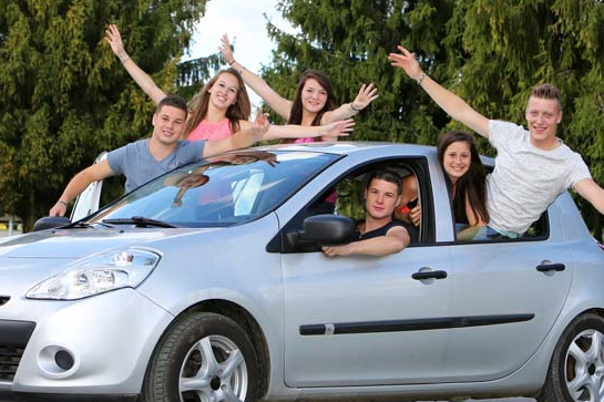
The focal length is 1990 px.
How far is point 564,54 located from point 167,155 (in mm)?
20853

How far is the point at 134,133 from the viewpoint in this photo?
54.5 meters

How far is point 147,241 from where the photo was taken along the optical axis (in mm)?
9726

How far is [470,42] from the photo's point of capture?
34.2 m

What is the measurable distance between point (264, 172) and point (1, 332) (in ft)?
6.99

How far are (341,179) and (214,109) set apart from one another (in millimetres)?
2731

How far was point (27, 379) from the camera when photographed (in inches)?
369

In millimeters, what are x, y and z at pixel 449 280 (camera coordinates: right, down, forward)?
(824, 446, 11142)

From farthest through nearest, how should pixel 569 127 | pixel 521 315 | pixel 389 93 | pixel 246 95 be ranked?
pixel 389 93 → pixel 569 127 → pixel 246 95 → pixel 521 315

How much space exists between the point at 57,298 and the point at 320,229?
4.84ft

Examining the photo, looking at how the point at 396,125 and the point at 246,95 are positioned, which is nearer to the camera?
the point at 246,95

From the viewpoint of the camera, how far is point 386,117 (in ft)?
143

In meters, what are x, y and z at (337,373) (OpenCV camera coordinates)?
(0.19, 0.91, 10.49)

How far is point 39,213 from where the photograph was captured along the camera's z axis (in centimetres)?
5626

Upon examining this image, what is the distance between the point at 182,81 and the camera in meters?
60.9

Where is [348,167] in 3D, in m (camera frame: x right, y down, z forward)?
(0.26, -0.18, 11.06)

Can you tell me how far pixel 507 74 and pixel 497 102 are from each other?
813mm

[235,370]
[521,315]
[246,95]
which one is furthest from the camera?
[246,95]

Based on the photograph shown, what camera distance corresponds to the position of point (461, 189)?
11768 millimetres

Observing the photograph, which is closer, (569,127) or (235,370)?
(235,370)

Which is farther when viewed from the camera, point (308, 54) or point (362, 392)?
point (308, 54)

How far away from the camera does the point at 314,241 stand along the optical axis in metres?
10.2

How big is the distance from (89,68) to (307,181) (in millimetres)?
44030
